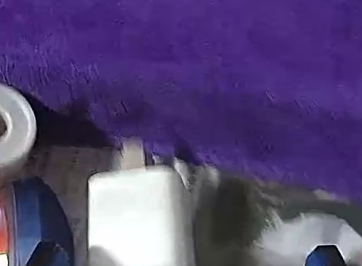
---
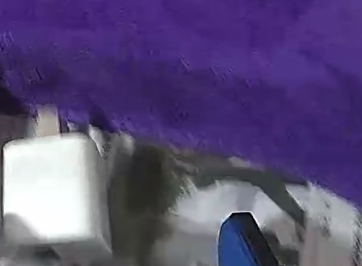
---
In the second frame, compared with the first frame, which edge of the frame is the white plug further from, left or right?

right

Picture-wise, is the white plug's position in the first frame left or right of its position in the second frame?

right

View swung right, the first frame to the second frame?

yes

